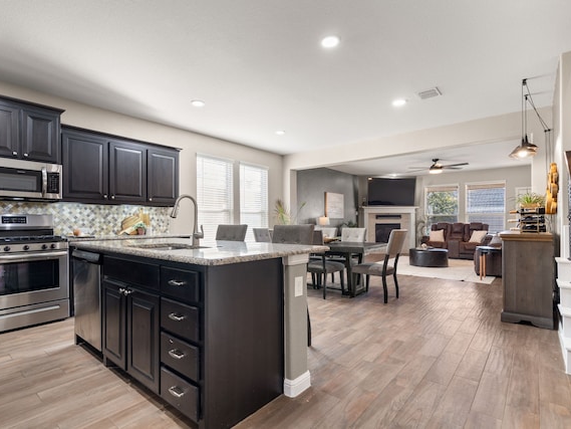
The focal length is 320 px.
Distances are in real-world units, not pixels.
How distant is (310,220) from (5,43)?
6.83 metres

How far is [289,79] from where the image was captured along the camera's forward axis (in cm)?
360

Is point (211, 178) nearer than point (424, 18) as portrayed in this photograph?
No

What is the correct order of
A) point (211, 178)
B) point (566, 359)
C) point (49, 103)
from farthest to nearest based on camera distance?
point (211, 178)
point (49, 103)
point (566, 359)

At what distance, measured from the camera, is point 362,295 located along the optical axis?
471 centimetres

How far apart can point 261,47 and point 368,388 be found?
289 centimetres

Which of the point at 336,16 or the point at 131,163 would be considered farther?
the point at 131,163

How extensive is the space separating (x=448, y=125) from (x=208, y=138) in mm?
4108

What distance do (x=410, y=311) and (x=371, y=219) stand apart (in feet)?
25.0

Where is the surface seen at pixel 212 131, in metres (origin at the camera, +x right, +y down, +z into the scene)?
(-1.28, -1.45, 5.53)

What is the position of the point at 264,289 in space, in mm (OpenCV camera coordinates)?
(-130, 456, 1941)

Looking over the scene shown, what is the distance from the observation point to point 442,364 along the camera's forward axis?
2513 mm

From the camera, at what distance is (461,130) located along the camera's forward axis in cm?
518

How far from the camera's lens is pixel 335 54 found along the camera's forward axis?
307cm

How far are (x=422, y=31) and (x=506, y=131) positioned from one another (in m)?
3.01

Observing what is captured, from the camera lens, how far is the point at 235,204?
20.8 ft

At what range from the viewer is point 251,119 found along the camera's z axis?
4921 millimetres

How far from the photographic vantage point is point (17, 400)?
77.5 inches

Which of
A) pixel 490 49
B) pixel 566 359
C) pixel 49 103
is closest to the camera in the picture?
pixel 566 359

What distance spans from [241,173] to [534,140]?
15.8ft

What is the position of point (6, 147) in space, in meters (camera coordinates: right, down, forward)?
(-2.88, -0.69, 3.22)

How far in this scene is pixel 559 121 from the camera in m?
3.44

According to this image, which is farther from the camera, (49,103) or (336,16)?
(49,103)
